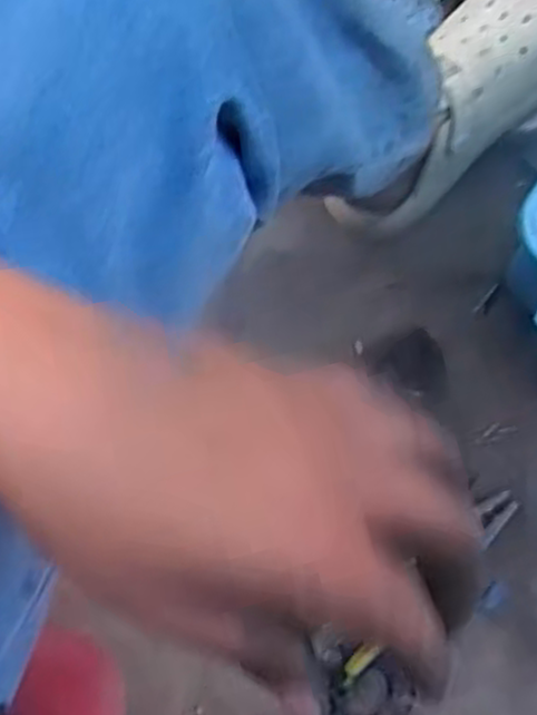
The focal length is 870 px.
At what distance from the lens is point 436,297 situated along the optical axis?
2.417ft

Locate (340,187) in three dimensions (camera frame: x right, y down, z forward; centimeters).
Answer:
(5.0, -11.8, 59.7)

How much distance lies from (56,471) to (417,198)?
0.543 metres

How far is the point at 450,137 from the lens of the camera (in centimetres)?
66.0

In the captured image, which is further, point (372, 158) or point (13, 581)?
point (372, 158)

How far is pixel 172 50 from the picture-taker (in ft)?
0.957

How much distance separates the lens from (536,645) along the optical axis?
698mm

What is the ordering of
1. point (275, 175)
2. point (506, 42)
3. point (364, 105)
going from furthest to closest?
point (506, 42) → point (364, 105) → point (275, 175)

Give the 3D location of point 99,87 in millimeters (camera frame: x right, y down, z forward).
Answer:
(-57, -92, 287)

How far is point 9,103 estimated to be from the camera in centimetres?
28.3

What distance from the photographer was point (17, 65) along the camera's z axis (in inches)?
11.06

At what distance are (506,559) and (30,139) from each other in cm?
54.7

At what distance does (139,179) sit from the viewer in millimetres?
313

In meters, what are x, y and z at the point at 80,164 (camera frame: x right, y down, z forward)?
(-0.066, -0.068, 0.299)

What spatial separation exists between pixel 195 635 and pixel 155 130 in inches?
6.66

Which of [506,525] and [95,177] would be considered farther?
[506,525]

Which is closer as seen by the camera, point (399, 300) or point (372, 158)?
point (372, 158)

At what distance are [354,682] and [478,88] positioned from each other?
46.2 centimetres

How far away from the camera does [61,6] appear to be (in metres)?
0.281

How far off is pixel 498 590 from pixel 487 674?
0.063m

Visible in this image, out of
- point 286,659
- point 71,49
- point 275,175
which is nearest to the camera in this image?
point 286,659

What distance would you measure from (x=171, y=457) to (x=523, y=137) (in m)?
0.595

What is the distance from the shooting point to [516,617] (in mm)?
703
